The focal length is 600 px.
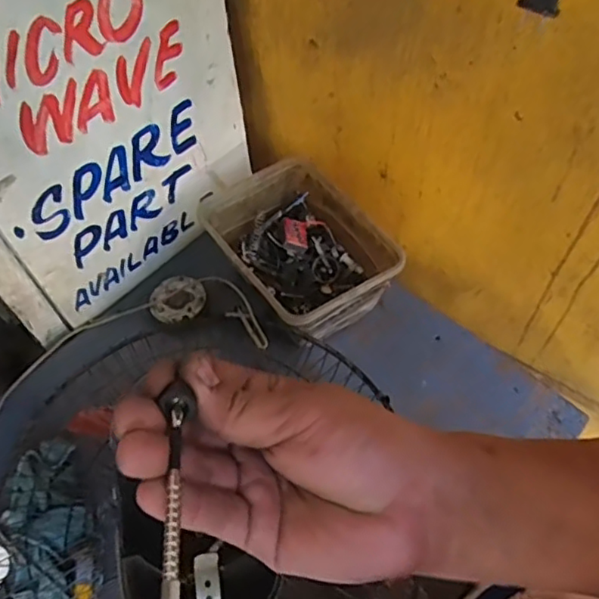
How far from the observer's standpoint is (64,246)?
33.17 inches

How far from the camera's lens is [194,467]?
257 mm

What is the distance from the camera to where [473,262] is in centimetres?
96.3

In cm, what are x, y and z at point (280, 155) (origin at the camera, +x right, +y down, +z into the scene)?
(-3.2, -25.1, 104.0)

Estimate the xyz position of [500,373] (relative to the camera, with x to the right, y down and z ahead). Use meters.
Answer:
(0.290, 0.108, 0.864)

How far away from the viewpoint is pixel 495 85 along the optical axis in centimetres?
70.0

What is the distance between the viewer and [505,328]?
1041 mm

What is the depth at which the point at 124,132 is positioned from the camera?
80.9cm

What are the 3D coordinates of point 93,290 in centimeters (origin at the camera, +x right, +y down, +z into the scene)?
(-32.4, -1.4, 93.9)

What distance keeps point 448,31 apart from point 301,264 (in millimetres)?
383

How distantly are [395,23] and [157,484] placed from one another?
66.0 cm

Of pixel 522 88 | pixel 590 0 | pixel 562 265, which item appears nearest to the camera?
pixel 590 0

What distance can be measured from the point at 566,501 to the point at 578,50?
517 millimetres

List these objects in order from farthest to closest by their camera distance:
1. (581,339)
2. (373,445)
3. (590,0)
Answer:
(581,339)
(590,0)
(373,445)

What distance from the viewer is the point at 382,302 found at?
36.57 inches

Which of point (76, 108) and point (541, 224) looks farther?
point (541, 224)

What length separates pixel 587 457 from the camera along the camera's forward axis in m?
0.289

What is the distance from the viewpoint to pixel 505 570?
10.59 inches

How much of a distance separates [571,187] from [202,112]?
52.5 centimetres

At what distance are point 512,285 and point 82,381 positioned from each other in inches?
25.99

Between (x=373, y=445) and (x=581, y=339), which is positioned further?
(x=581, y=339)

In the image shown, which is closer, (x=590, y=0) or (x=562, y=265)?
(x=590, y=0)

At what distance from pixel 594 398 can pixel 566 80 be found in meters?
0.611
